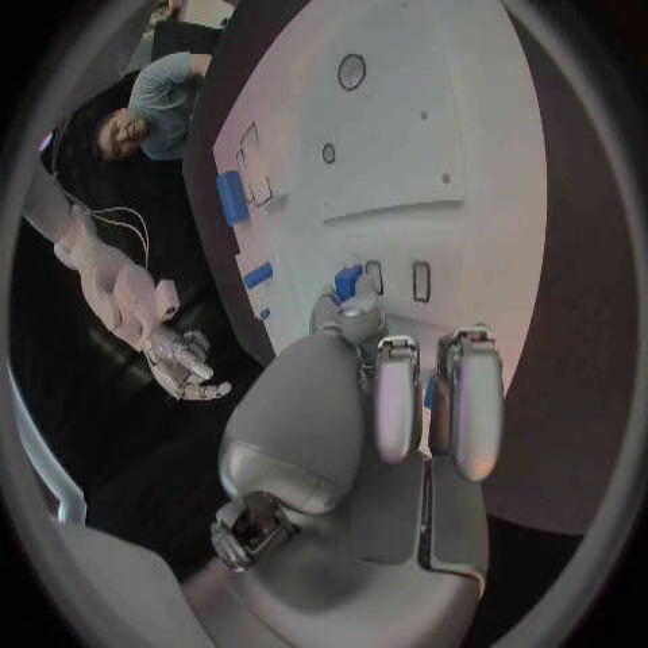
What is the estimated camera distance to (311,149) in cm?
12.2

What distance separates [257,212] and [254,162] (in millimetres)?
63

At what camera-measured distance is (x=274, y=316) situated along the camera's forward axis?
283 mm

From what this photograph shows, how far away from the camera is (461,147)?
0.223 feet

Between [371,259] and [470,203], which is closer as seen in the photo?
[470,203]

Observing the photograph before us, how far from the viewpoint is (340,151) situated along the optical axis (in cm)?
10.9

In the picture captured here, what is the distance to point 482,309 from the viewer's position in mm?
96

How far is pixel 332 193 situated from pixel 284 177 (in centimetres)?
6.4

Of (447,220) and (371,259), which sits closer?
(447,220)

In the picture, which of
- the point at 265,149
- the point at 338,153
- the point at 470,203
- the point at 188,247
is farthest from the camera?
the point at 188,247

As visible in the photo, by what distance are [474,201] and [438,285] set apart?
0.162ft

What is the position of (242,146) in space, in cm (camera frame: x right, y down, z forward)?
(-9.1, -15.5, 15.2)

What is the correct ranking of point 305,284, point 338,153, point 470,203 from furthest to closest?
point 305,284, point 338,153, point 470,203

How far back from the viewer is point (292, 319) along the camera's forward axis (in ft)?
0.83

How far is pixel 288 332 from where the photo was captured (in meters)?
0.28

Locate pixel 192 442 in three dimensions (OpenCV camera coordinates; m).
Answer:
(-0.667, 0.473, 0.698)

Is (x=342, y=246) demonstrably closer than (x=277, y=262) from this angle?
Yes

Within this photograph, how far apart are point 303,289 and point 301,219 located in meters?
0.06

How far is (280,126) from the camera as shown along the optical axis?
0.13 m

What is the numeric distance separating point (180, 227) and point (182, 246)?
59 mm

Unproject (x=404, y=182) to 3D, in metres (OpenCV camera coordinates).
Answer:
(0.047, -0.068, 0.093)

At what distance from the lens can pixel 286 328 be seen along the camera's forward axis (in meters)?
0.28

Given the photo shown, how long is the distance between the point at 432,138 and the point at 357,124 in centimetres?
5.0
